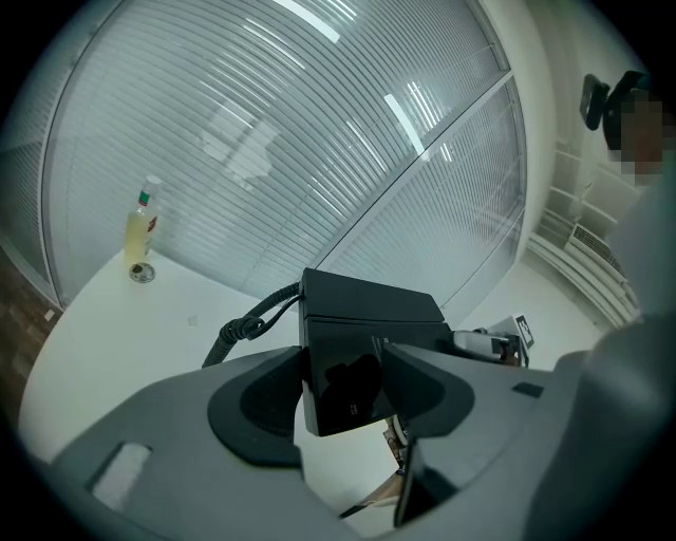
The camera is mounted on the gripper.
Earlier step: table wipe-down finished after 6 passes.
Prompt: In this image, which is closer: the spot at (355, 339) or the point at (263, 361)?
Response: point at (263, 361)

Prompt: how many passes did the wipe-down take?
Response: 6 passes

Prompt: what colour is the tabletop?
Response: white

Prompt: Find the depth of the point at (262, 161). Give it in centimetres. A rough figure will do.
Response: 32

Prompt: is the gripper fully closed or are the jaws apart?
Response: open, jaws apart

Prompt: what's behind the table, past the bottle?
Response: glass partition with blinds

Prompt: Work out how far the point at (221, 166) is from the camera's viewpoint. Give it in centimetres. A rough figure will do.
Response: 29

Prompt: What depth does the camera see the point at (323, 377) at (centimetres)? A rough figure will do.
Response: 8

